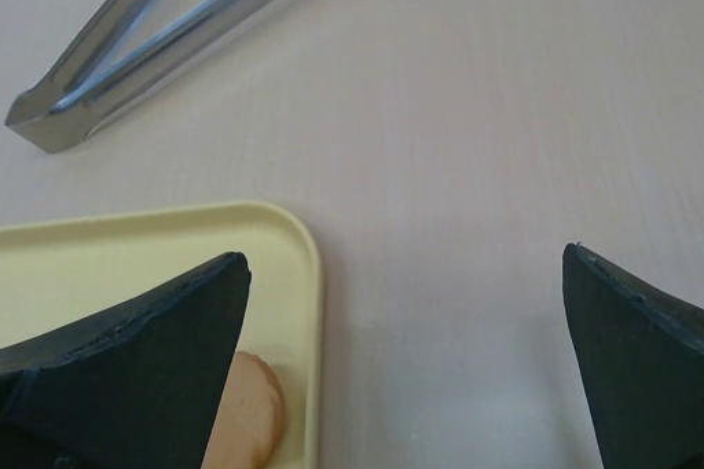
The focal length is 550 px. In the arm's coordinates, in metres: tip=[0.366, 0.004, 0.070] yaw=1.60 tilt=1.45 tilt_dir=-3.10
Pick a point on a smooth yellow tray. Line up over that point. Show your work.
Smooth yellow tray: pixel (51, 274)
Spot straight below the gripper: (427, 325)
Error right in the picture ≈ -0.154 m
Error up in the picture ≈ 0.028 m
Picture right, in the arm's axes = (cos(yaw), sin(yaw)) = (cos(1.60), sin(1.60)) = (-0.029, 1.000)
Picture up, in the arm's axes = (-sin(yaw), cos(yaw)) = (-1.000, -0.029)
Move = error right × picture right + error up × picture up = -0.154 × (-0.029, 1.000) + 0.028 × (-1.000, -0.029) = (-0.024, -0.155) m
Goal = tip + move = (0.366, 0.004) + (-0.024, -0.155) = (0.342, -0.151) m
Distance to move = √((-0.024)² + (-0.155)²) = 0.157 m
Lined up already (within 0.02 m)? 0.157 ≥ 0.02, so no
